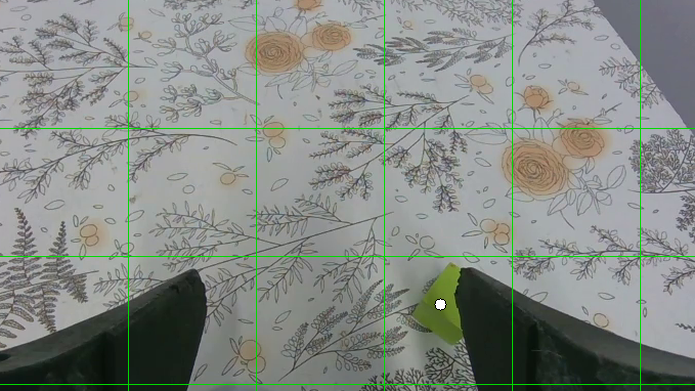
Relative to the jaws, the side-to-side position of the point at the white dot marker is 5 cm right.
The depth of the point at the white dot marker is 20 cm.
